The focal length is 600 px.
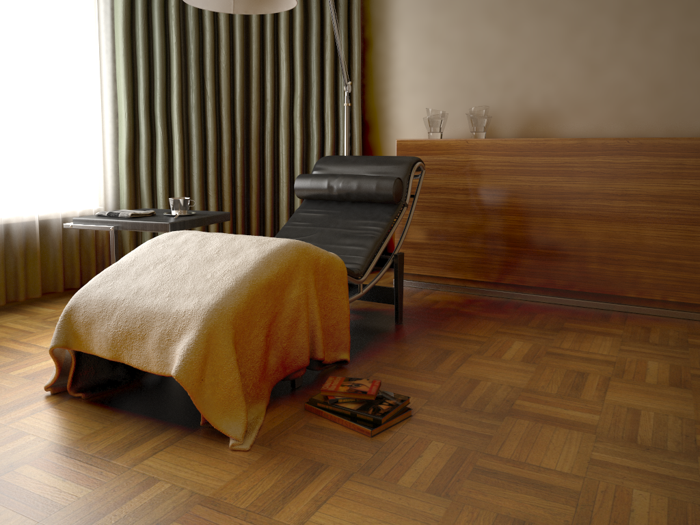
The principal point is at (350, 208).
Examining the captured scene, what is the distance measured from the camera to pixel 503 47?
147 inches

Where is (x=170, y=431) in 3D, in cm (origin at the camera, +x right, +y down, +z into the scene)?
(-53, 66, 177)

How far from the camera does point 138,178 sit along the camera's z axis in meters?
3.70

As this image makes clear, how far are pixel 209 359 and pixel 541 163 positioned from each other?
2210 millimetres

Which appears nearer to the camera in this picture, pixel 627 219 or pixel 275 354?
pixel 275 354

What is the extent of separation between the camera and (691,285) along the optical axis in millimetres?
2967

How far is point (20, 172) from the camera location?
3091mm

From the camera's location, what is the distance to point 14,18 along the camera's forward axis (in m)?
3.04

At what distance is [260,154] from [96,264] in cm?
120

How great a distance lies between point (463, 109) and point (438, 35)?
1.68 ft

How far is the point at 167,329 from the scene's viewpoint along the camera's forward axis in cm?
175

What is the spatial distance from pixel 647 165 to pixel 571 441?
1785 millimetres

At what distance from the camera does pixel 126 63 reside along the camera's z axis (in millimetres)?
3534

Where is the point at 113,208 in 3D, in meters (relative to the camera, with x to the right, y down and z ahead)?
(-1.43, 0.00, 3.66)

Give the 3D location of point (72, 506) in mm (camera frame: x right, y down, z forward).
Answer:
(-641, 691, 1396)

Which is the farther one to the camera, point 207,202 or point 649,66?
point 207,202

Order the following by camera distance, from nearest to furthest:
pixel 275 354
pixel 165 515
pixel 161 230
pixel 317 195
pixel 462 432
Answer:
pixel 165 515
pixel 462 432
pixel 275 354
pixel 161 230
pixel 317 195

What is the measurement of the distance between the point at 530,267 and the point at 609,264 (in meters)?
0.40

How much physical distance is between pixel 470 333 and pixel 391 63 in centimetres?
207

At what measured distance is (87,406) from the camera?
76.5 inches

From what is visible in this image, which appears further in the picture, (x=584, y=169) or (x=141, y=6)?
(x=141, y=6)

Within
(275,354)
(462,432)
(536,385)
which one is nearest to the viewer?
(462,432)

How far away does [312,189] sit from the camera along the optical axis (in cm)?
305
